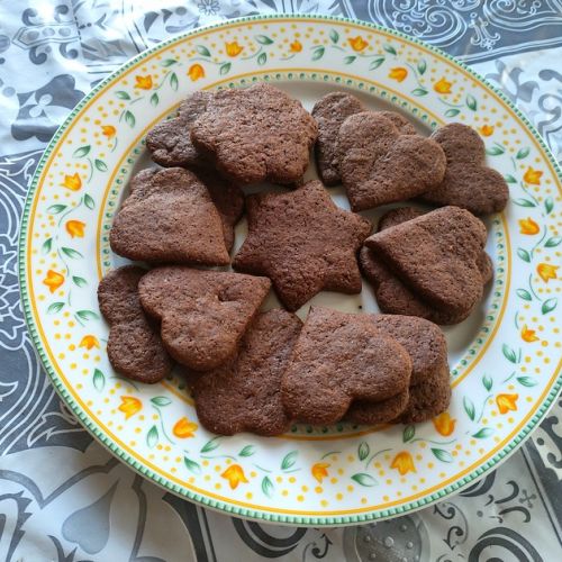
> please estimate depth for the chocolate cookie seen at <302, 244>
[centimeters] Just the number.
45.7
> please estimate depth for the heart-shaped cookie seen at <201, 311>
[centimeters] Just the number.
43.1
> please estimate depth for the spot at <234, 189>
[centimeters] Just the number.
46.8
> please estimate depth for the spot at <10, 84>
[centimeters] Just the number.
51.9
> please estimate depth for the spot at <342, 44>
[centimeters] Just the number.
50.7
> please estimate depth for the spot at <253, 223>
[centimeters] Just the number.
46.3
